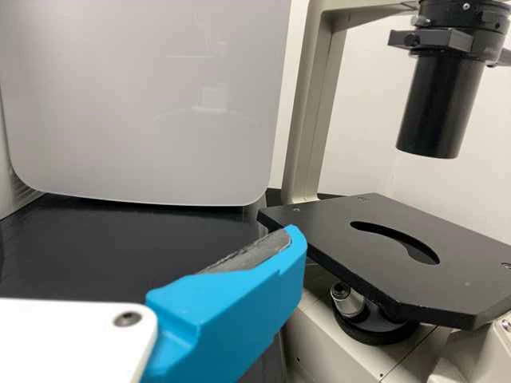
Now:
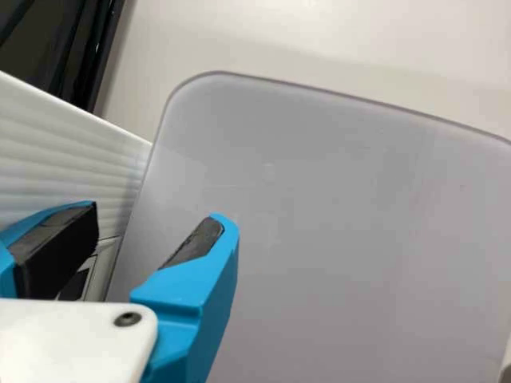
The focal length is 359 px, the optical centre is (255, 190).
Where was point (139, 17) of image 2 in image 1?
out of view
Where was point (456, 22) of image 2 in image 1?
out of view
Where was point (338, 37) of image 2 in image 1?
out of view
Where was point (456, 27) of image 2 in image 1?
out of view
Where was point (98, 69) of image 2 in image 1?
out of view
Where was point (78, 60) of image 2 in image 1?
out of view
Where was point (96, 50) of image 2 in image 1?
out of view
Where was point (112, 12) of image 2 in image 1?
out of view
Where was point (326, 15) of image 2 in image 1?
out of view
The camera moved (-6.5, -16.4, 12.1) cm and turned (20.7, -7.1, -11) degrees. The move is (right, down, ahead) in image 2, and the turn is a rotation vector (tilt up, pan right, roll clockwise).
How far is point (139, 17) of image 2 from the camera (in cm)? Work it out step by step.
Match in image 1: out of view, so can't triangulate
Depth ~ 98.8 cm
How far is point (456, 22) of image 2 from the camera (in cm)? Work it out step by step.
Match in image 1: out of view, so can't triangulate
Depth ~ 82.6 cm
